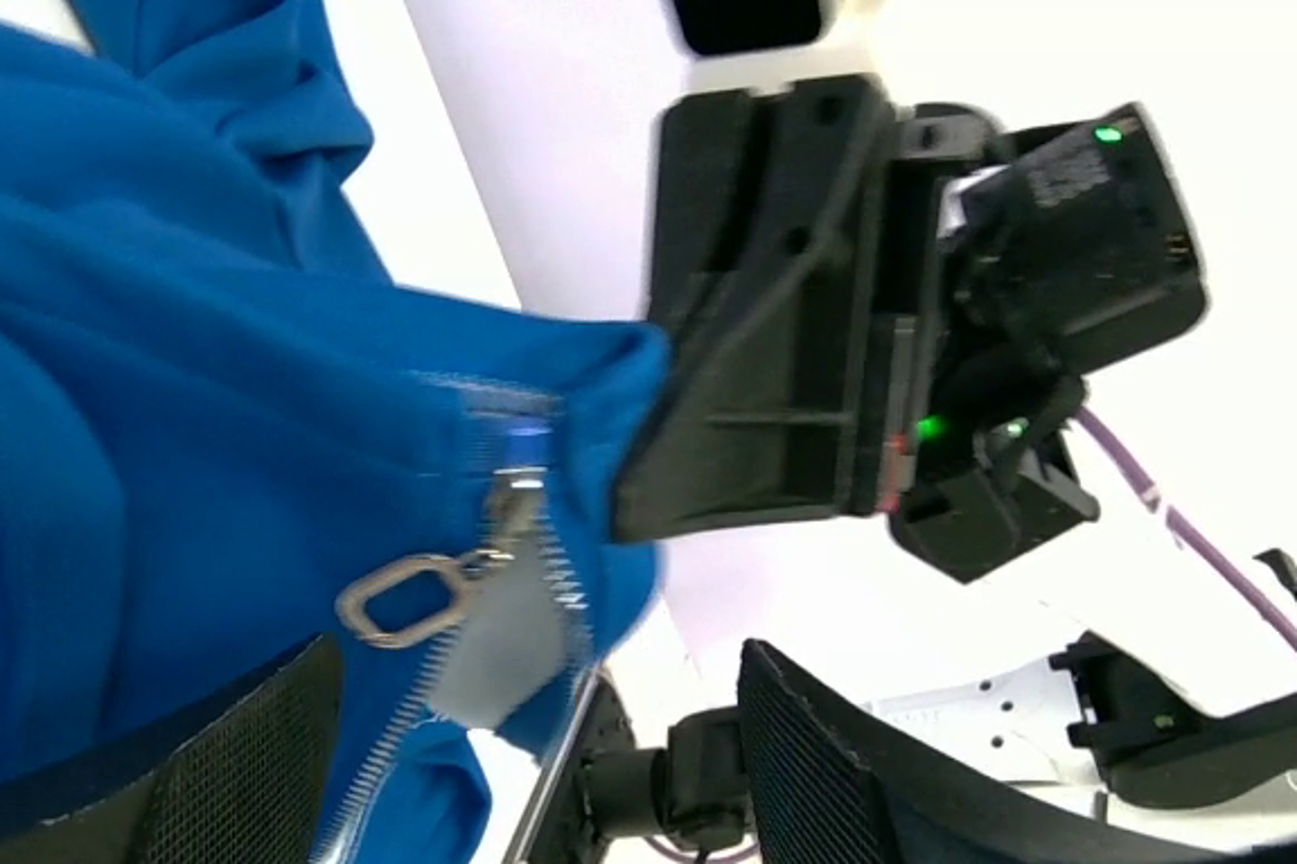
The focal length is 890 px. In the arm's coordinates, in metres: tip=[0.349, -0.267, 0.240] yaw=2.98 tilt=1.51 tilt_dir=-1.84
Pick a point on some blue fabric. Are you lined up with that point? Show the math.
Blue fabric: pixel (147, 418)
Where the gripper would land if it went straight down: (398, 681)
Offset right in the image ~ -0.048 m
Offset up in the image ~ 0.036 m
Image right, in the arm's axes = (cos(yaw), sin(yaw)) = (cos(2.98), sin(2.98)) = (-0.987, 0.161)
Image up, in the arm's axes = (-sin(yaw), cos(yaw)) = (-0.161, -0.987)
Move = offset right * image right + offset up * image up = -0.048 * (-0.987, 0.161) + 0.036 * (-0.161, -0.987) = (0.042, -0.043) m
Goal = tip + move = (0.349, -0.267) + (0.042, -0.043) = (0.391, -0.310) m
Length of the move = sqrt(0.042**2 + (-0.043)**2) = 0.060 m
Lined up (within 0.02 m)? 0.060 >= 0.02, so no
